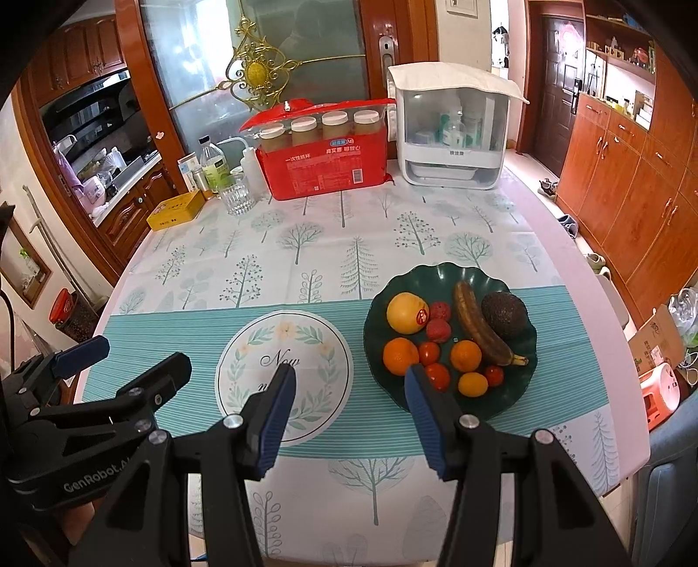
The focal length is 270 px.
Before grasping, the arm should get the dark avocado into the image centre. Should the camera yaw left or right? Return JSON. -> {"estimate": "right"}
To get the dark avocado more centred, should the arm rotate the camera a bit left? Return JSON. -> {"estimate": "no"}
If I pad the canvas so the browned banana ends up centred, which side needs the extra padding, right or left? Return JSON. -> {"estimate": "right"}
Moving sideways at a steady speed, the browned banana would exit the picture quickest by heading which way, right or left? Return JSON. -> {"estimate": "right"}
